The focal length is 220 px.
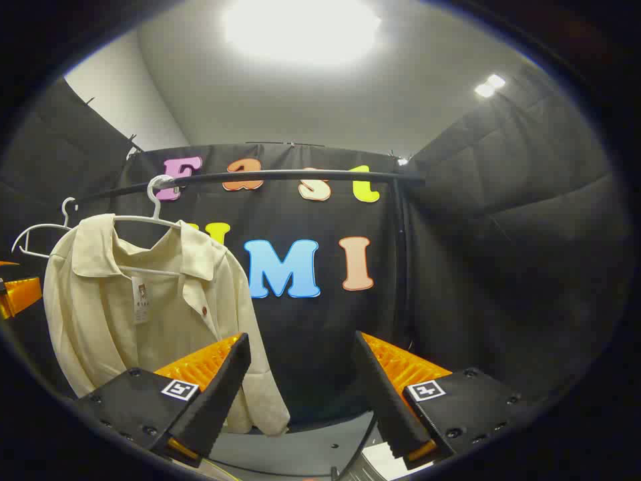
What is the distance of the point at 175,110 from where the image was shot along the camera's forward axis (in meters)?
1.55

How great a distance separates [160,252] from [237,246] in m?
0.68

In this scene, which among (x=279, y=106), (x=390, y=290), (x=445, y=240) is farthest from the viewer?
(x=279, y=106)

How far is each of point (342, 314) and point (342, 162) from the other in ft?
3.33

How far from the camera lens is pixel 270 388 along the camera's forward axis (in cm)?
35.0

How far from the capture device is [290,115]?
202.2 centimetres

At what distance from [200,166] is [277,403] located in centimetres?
133.4

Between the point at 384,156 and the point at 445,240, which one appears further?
the point at 384,156

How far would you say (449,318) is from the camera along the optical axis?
2.204 ft

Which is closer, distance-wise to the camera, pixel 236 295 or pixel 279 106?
pixel 236 295

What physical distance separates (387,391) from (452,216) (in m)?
0.84

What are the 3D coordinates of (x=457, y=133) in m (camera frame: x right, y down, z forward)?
(0.578, -0.498, 0.643)

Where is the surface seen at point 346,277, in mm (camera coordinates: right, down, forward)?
(126, 203, 1014)

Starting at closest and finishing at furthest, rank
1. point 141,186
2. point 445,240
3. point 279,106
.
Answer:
point 141,186 < point 445,240 < point 279,106

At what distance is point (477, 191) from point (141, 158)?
6.098 ft

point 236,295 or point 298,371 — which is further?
point 298,371

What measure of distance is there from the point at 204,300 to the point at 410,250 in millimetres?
915

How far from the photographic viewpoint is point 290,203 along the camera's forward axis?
108.8cm

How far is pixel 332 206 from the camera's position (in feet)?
3.68

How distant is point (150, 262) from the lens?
0.928 feet

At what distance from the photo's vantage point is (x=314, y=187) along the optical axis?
115.3 centimetres

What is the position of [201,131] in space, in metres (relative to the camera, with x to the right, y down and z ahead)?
(-1.431, -1.544, 2.014)

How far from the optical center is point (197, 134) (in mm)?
2027
